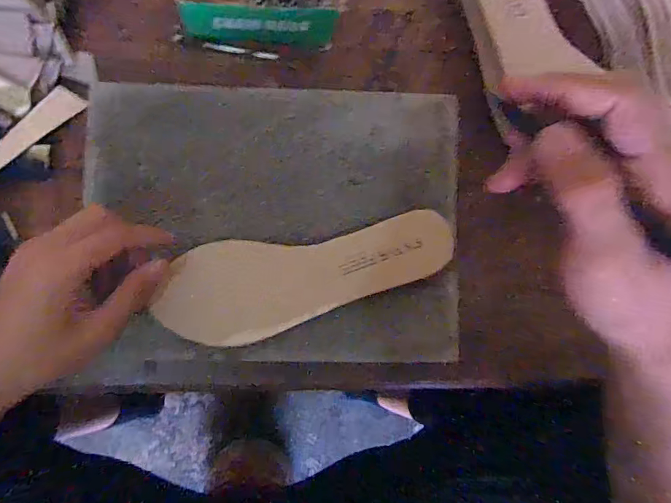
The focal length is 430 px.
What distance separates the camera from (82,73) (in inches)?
12.91

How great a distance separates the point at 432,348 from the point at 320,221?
13.6cm

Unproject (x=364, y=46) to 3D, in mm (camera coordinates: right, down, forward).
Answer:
(23, -176, 376)

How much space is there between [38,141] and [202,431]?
566 mm

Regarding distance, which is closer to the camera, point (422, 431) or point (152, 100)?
point (152, 100)

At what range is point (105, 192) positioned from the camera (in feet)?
1.032

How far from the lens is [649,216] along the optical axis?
177mm

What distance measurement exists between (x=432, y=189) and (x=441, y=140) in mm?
40

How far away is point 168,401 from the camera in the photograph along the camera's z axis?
70.1 cm

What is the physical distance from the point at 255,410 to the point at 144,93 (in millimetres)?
578

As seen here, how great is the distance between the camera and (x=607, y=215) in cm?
18.0

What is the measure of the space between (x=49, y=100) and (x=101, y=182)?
75 mm

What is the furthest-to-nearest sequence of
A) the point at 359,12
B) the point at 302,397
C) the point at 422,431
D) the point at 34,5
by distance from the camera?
the point at 302,397 > the point at 422,431 > the point at 359,12 > the point at 34,5

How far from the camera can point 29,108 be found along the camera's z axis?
30.6 cm

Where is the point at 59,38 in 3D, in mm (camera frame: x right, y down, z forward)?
(-213, -164, 315)

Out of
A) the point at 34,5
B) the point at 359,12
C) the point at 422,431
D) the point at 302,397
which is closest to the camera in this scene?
the point at 34,5

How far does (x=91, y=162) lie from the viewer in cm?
31.3

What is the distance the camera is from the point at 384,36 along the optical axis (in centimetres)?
37.8

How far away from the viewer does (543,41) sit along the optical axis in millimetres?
358

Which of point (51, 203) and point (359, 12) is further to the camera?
point (359, 12)

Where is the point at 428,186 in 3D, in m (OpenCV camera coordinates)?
(0.073, -0.052, 0.356)

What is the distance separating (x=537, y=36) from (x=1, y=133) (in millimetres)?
416

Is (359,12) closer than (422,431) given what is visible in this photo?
Yes
